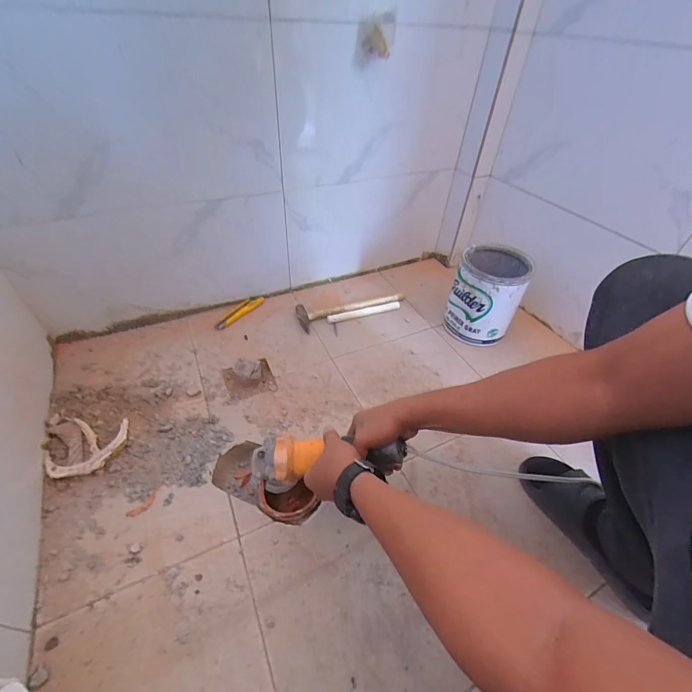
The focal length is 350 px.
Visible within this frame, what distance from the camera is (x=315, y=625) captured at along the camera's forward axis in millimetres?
485

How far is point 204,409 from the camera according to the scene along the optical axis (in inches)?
29.25

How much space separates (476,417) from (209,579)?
0.45 m

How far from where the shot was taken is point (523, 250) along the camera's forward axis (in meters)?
0.95

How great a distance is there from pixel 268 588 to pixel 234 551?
79 mm

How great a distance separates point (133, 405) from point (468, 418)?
0.66 m

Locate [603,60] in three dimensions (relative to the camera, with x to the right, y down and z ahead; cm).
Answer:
(57.3, -63.4, 77.7)

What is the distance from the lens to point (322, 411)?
748mm

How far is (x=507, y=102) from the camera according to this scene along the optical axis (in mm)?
837

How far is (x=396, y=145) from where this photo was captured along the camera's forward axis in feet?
3.16

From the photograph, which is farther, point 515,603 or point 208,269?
point 208,269

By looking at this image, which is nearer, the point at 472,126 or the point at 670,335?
the point at 670,335

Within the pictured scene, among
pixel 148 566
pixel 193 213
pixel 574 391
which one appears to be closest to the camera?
pixel 574 391

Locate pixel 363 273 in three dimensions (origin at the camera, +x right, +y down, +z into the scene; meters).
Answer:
(0.059, -0.240, 1.153)

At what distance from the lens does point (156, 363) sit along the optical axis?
841mm

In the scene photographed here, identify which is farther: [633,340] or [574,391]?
[574,391]

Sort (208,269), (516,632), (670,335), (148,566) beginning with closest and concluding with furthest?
(516,632), (670,335), (148,566), (208,269)

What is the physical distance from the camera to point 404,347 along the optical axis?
2.981ft

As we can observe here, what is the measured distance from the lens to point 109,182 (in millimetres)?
725

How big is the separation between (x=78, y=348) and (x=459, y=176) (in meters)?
1.15

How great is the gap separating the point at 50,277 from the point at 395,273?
0.92 meters

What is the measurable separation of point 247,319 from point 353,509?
2.176 feet

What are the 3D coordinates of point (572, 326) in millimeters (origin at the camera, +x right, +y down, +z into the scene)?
(604, -53, 933)
